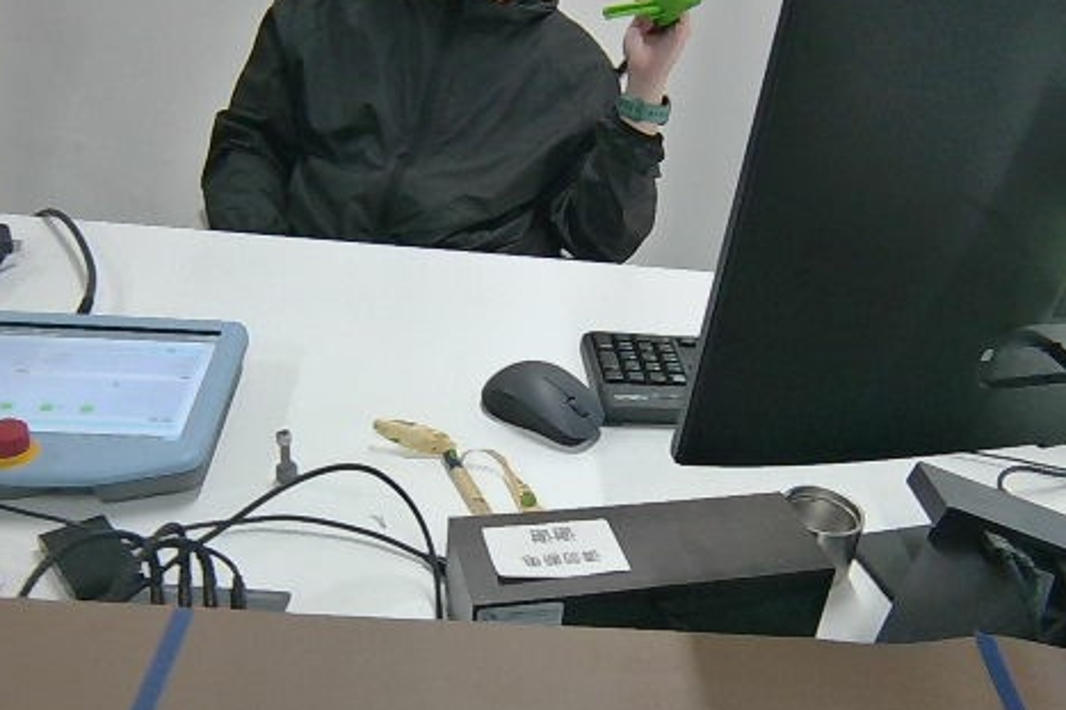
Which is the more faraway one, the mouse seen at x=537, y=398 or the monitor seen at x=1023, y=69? The mouse
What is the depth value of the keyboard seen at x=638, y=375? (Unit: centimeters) 92.2 cm
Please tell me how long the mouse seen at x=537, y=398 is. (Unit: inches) 3.9 in
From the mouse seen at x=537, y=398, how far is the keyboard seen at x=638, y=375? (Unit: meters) 0.112 m
